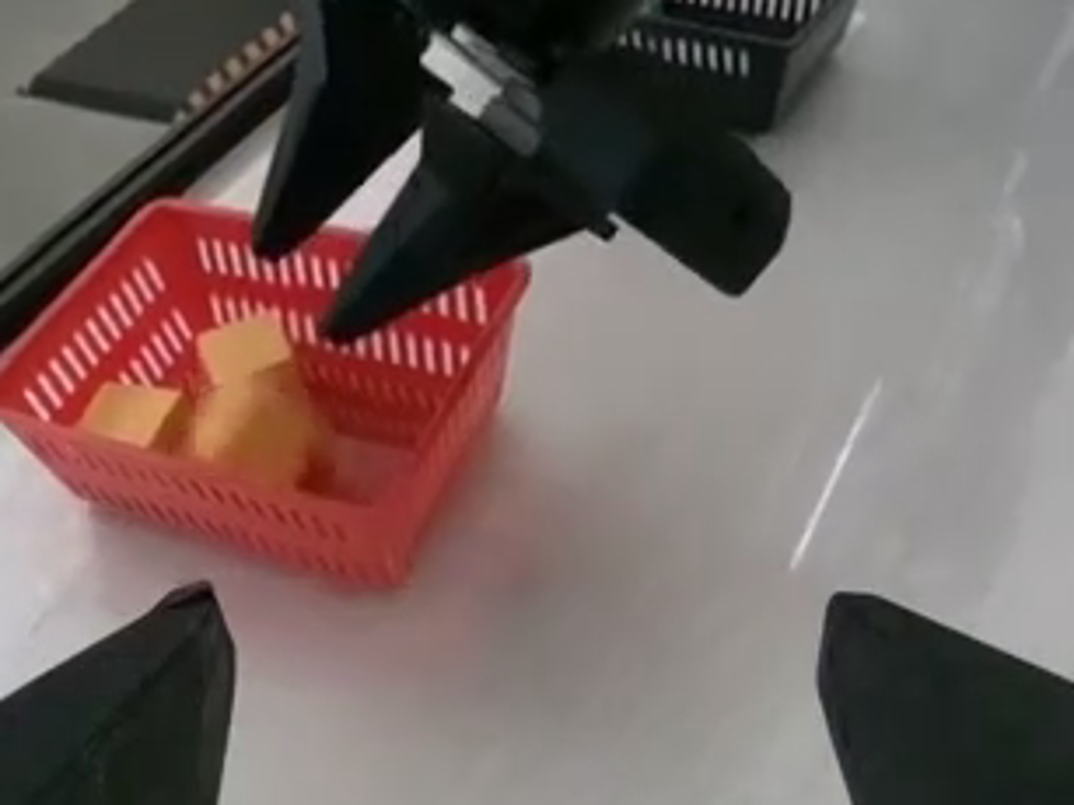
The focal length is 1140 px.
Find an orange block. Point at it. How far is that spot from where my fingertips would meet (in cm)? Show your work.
Where the fingertips would meet: pixel (534, 638), depth ≈ 11.0 cm
Orange block: pixel (134, 414), depth ≈ 37.5 cm
Forward = object depth - fingertip depth = 37.5 - 11.0 = 26.5 cm
Right of the fingertips ≈ -10.8 cm
Down from the fingertips ≈ -2.8 cm
Straight-line distance = sqrt(forward^2 + right^2 + down^2) = sqrt(26.5^2 + (-10.8)^2 + (-2.8)^2) = 28.8 cm
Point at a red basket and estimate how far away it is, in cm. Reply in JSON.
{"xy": [407, 383], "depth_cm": 39.6}
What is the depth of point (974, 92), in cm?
48.5
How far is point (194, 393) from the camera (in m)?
0.417
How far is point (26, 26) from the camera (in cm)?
266.5
